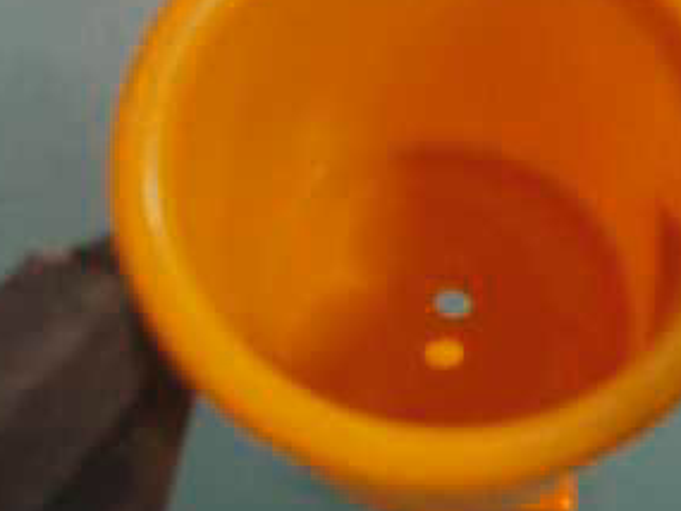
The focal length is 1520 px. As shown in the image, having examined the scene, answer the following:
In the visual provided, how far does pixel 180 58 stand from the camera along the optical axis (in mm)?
123

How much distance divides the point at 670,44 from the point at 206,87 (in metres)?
0.039

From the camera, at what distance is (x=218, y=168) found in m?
0.135

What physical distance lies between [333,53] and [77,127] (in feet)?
0.446

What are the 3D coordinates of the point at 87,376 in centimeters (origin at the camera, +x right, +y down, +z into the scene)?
(-1.8, 0.8, 10.7)

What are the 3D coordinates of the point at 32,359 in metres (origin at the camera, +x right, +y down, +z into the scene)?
(-0.020, 0.007, 0.100)

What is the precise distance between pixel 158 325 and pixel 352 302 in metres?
0.050

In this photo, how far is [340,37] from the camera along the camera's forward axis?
0.140m

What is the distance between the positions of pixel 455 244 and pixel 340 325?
0.049ft

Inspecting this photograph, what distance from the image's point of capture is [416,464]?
10.8 cm

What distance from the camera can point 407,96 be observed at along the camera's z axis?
151 mm

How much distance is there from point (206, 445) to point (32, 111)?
70 mm

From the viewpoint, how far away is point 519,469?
0.354 ft

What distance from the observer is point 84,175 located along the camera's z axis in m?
0.266

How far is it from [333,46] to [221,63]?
0.016 m

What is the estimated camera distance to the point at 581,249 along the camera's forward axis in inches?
6.18

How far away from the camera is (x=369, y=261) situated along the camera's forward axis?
161mm

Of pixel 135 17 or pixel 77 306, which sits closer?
pixel 77 306

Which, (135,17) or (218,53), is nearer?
(218,53)

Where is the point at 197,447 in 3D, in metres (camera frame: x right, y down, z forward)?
(-0.023, 0.031, 0.247)
